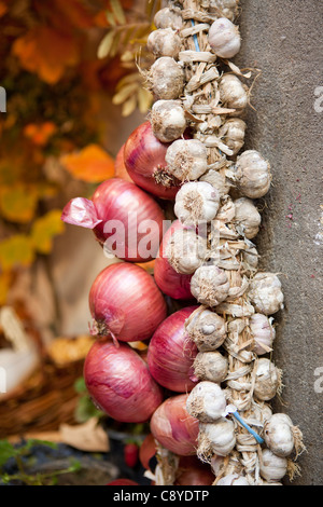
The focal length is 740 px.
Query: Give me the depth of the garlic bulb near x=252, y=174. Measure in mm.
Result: I'd estimate 686 mm.
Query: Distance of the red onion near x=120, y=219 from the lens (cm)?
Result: Looks like 73.3 cm.
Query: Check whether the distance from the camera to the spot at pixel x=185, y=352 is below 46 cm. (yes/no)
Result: no
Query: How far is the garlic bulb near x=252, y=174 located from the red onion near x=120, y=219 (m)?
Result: Somewhere around 0.141 m.
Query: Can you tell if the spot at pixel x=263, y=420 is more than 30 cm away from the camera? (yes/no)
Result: yes
